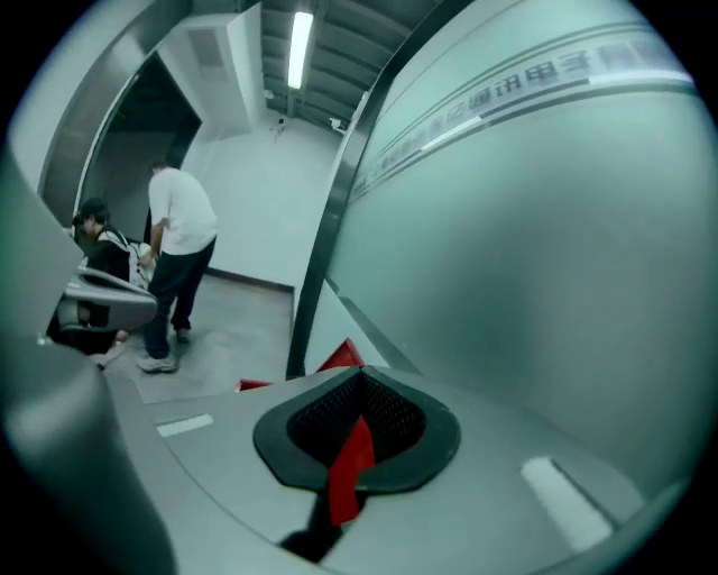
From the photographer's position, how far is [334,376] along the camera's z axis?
0.296ft

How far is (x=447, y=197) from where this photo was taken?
0.864ft

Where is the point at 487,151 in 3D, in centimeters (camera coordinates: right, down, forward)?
(20.3, -21.1, 18.9)

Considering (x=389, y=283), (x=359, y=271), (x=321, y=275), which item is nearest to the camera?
(x=389, y=283)

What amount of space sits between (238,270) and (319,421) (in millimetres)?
3272

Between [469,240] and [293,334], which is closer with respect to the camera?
[469,240]

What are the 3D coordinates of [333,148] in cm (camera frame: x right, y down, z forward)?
(-48.7, -252.6, 265.9)

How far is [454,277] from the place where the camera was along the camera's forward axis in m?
0.223

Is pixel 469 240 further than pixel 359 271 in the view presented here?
No

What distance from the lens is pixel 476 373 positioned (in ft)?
0.528

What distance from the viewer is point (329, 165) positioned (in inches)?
106.21

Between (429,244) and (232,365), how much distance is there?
1.410 meters

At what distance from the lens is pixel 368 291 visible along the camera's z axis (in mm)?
457

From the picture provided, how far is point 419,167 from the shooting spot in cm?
35.8

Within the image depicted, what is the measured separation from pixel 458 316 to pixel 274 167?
11.303 feet

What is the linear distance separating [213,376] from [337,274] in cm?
105.5

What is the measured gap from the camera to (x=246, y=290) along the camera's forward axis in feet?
8.063
